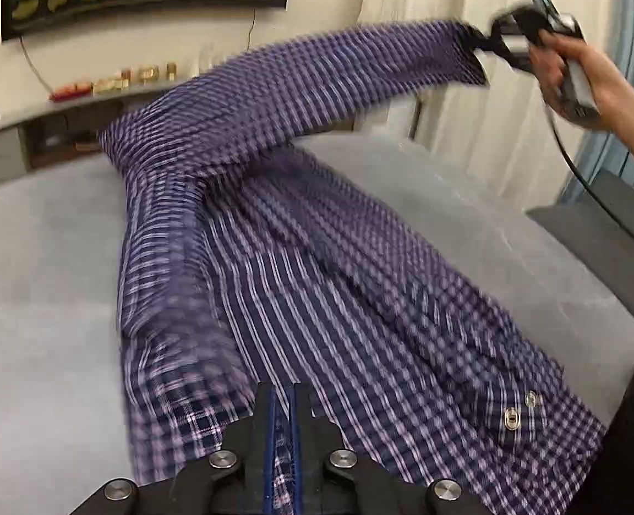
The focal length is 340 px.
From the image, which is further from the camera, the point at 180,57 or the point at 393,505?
the point at 180,57

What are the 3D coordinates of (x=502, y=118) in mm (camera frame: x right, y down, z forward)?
(991, -764, 1506)

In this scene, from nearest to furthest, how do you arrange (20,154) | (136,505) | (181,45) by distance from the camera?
(136,505)
(20,154)
(181,45)

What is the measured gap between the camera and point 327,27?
5.426 ft

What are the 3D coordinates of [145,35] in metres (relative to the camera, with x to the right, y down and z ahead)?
(-0.775, -1.125, 1.244)

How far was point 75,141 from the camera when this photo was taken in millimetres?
1208

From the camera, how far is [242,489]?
6.3 centimetres

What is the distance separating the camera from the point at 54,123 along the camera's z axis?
1.123 m

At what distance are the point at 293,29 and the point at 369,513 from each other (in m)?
2.034

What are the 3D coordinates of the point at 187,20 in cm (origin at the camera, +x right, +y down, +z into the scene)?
(-58.6, -121.1, 130.3)

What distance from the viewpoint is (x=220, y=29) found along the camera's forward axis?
1413 mm

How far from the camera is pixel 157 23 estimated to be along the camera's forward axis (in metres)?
1.235

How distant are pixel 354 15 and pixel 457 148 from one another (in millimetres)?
1001

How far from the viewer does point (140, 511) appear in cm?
5.2

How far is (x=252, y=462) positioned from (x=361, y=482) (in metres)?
0.028

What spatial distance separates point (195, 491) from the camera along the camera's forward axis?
0.057m

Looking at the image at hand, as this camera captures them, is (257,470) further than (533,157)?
No

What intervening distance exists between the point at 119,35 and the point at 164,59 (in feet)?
0.912

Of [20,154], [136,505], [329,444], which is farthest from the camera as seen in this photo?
[20,154]

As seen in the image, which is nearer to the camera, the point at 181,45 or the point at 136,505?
the point at 136,505

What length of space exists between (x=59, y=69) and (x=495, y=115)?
2.182m

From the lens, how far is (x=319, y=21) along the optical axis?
1.611 meters

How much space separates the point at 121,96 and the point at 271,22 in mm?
888
